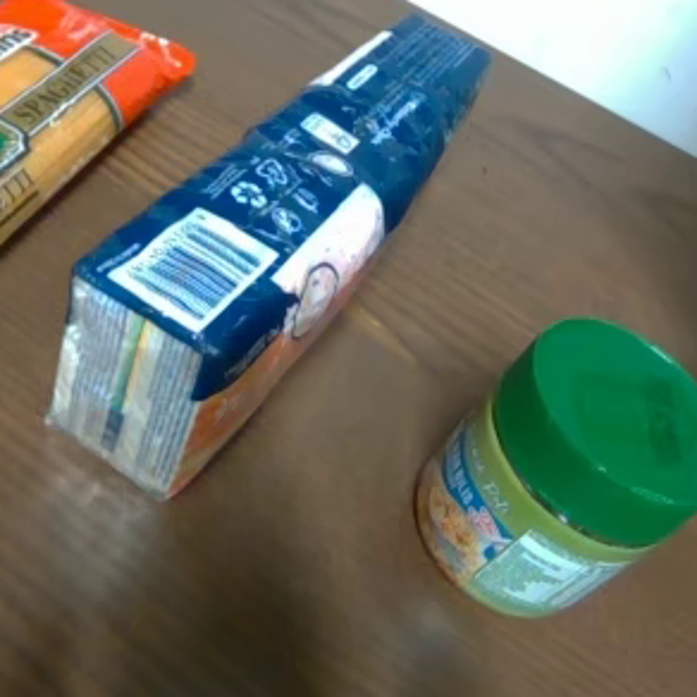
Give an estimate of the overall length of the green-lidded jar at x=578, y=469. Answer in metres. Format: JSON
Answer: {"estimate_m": 0.100}
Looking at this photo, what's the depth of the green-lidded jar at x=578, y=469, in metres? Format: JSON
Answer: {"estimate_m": 0.212}
